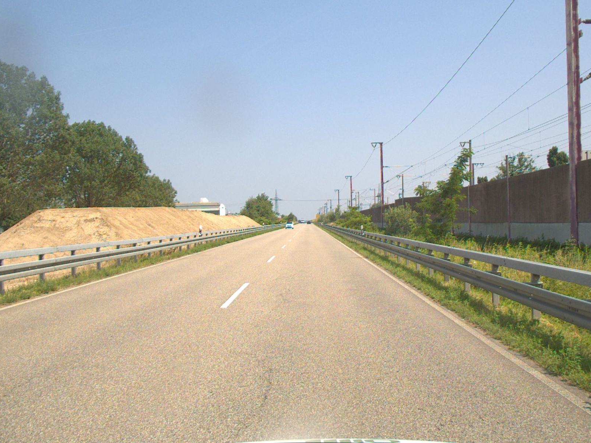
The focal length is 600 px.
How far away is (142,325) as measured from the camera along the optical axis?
8.92 meters

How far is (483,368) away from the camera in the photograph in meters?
6.20

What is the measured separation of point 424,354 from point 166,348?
3.10 meters

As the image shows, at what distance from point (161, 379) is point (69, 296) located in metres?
7.57

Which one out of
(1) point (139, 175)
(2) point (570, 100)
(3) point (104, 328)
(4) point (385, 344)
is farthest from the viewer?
(1) point (139, 175)

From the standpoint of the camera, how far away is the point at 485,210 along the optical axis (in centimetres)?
3419

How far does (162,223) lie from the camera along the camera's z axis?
41.6 metres

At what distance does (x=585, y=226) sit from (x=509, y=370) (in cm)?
1786

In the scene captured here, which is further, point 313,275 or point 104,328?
point 313,275

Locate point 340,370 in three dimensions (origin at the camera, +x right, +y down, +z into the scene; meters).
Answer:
(0.46, 1.48, 6.20)

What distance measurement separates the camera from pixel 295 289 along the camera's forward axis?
1349cm

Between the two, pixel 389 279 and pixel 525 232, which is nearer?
pixel 389 279

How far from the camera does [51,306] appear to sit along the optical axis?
432 inches

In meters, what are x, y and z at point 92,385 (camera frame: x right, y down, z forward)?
(-1.90, 1.47, 5.69)

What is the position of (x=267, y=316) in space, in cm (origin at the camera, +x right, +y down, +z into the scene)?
(-44, 146, 964)

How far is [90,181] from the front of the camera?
59381 mm

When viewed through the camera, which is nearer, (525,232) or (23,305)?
(23,305)

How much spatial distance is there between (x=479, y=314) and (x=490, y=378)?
3.67 meters

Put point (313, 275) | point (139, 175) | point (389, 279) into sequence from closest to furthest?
point (389, 279) < point (313, 275) < point (139, 175)

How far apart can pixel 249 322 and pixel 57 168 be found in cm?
3747

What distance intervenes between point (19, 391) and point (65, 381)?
0.42 metres

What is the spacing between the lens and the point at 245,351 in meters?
7.11

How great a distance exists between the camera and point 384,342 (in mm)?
7601
